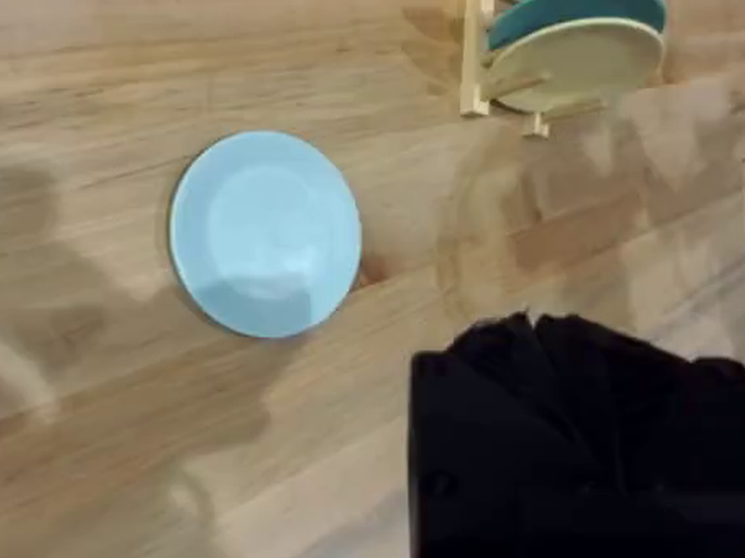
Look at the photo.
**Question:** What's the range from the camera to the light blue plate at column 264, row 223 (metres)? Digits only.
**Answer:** 0.334

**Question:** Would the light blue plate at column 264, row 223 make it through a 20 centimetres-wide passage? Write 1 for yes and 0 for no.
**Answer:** 1

